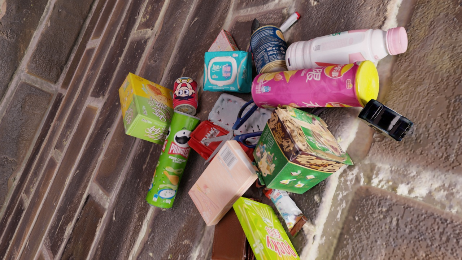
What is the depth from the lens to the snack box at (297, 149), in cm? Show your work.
Edge pixels: (258, 179), (334, 136)
True size parallel to the image plane ≈ 14.3 cm
Apparent size = √((334 - 258)² + (179 - 136)²) = 87 px
Focal length ≈ 330 px
Depth = focal length · true size / apparent size = 330 · 14.3 / 87 = 54.2 cm
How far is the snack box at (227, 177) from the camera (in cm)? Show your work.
Edge pixels: (246, 154), (197, 209)
True size parallel to the image plane ≈ 14.0 cm
Apparent size = √((246 - 197)² + (209 - 154)²) = 74 px
Depth = focal length · true size / apparent size = 330 · 14.0 / 74 = 62.4 cm
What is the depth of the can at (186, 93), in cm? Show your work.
Edge pixels: (187, 77), (185, 113)
True size parallel to the image plane ≈ 9.9 cm
Apparent size = √((187 - 185)² + (113 - 77)²) = 36 px
Depth = focal length · true size / apparent size = 330 · 9.9 / 36 = 90.8 cm
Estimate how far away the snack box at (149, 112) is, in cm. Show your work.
Edge pixels: (146, 79), (146, 140)
True size parallel to the image plane ≈ 16.9 cm
Apparent size = 140 - 79 = 61 px
Depth = focal length · true size / apparent size = 330 · 16.9 / 61 = 91.4 cm
